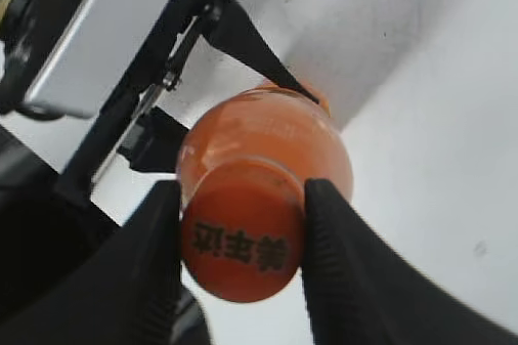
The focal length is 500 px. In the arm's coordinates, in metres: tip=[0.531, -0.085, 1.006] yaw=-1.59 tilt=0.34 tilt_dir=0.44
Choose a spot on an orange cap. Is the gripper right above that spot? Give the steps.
Orange cap: pixel (242, 241)
Spot straight below the gripper: (244, 221)
Error right in the picture ≈ 0.000 m
Error up in the picture ≈ -0.001 m
Picture right, in the arm's axes = (cos(yaw), sin(yaw)) = (cos(-1.59), sin(-1.59)) = (-0.019, -1.000)
Picture up, in the arm's axes = (-sin(yaw), cos(yaw)) = (1.000, -0.019)
Move = error right * picture right + error up * picture up = 0.000 * (-0.019, -1.000) + (-0.001) * (1.000, -0.019) = (-0.001, 0.000) m
Goal = tip + move = (0.531, -0.085) + (-0.001, 0.000) = (0.530, -0.085) m
Length of the move = sqrt((-0.001)^2 + 0.000^2) = 0.001 m
Lined up (within 0.02 m)? 0.001 < 0.02, so yes
